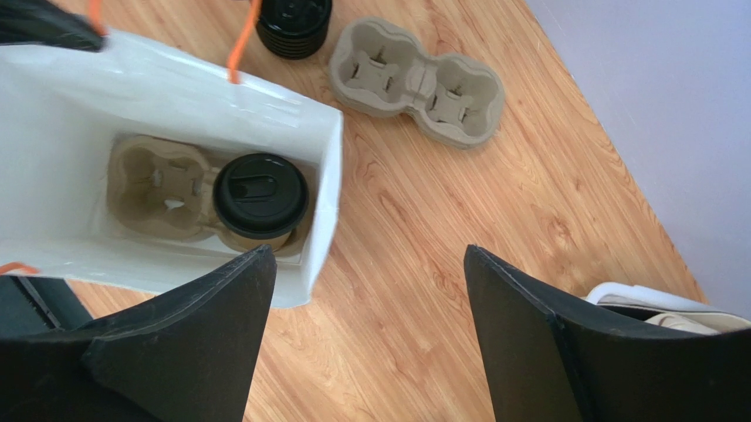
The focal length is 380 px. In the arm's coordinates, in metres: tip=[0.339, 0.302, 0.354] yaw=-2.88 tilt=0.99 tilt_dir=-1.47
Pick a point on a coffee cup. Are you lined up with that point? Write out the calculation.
Coffee cup: pixel (261, 195)
Where the gripper would land if it went straight down: (310, 247)
Offset right in the picture ≈ -0.054 m
Offset up in the picture ≈ 0.047 m
Picture right, in the arm's axes = (cos(yaw), sin(yaw)) = (cos(-2.88), sin(-2.88)) = (-0.966, -0.259)
Picture up, in the arm's axes = (-sin(yaw), cos(yaw)) = (0.259, -0.966)
Move = offset right × picture right + offset up × picture up = -0.054 × (-0.966, -0.259) + 0.047 × (0.259, -0.966) = (0.064, -0.031) m
Target = tip + move = (0.339, 0.302) + (0.064, -0.031) = (0.403, 0.271) m
Length of the move = √(0.064² + (-0.031)²) = 0.071 m
Lined up (within 0.02 m)? 0.071 ≥ 0.02, so no
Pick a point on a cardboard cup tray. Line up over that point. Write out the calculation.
Cardboard cup tray: pixel (159, 186)
Where the gripper would land if it went straight down: (310, 247)
Offset right in the picture ≈ -0.159 m
Offset up in the picture ≈ 0.064 m
Picture right, in the arm's axes = (cos(yaw), sin(yaw)) = (cos(-2.88), sin(-2.88)) = (-0.966, -0.259)
Picture up, in the arm's axes = (-sin(yaw), cos(yaw)) = (0.259, -0.966)
Move = offset right × picture right + offset up × picture up = -0.159 × (-0.966, -0.259) + 0.064 × (0.259, -0.966) = (0.170, -0.021) m
Target = tip + move = (0.339, 0.302) + (0.170, -0.021) = (0.509, 0.281) m
Length of the move = √(0.170² + (-0.021)²) = 0.171 m
Lined up to begin with (within 0.02 m)? 0.171 ≥ 0.02, so no
